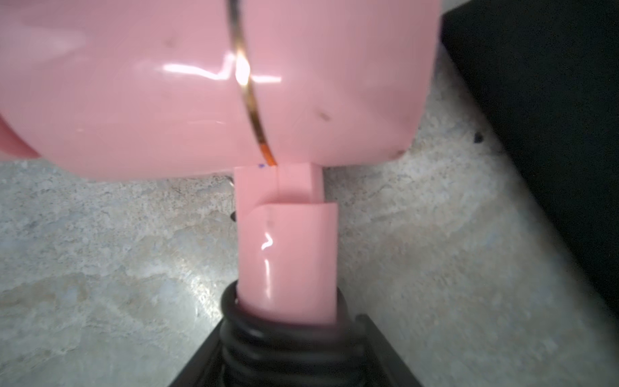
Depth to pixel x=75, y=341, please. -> About 9.1 centimeters from the camera.
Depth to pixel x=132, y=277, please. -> About 9.1 centimeters from the camera.
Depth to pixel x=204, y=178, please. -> About 9.2 centimeters from the camera.
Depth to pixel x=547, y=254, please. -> About 8.2 centimeters from the camera.
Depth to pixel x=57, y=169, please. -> About 9.7 centimeters from the camera.
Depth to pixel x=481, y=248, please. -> About 8.4 centimeters from the camera.
